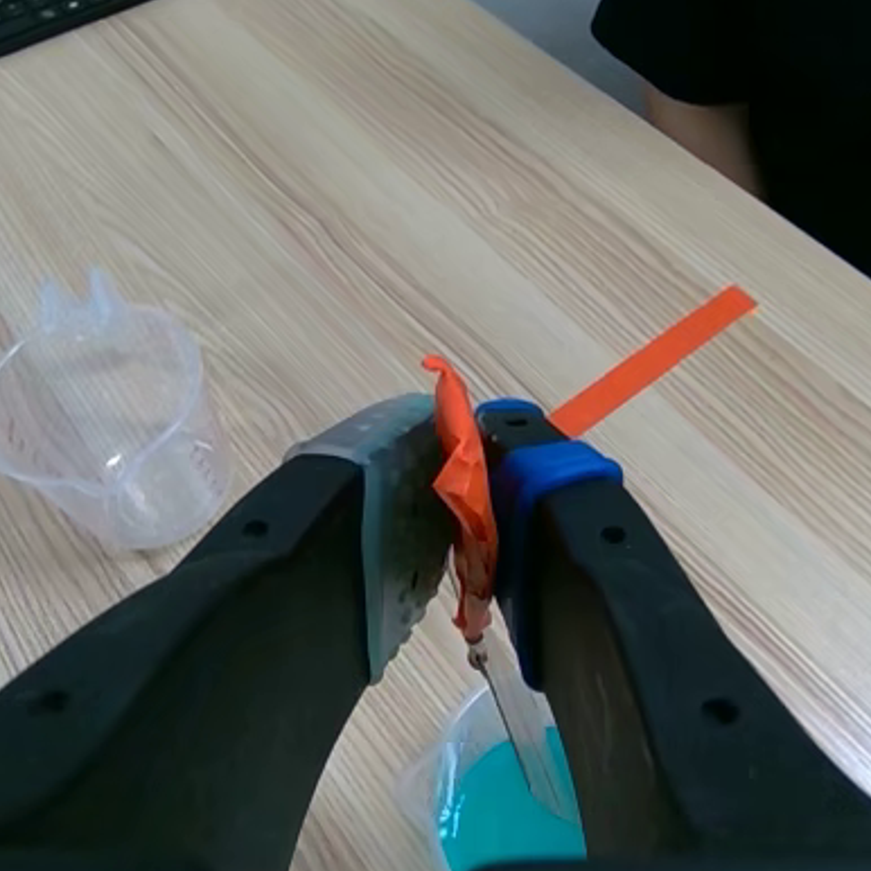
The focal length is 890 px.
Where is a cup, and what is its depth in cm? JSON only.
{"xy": [104, 414], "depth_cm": 46.9}
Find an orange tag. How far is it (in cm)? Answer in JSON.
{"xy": [461, 479], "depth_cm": 11.0}
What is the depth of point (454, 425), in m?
0.117
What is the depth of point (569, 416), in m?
0.468
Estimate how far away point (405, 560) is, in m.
0.117
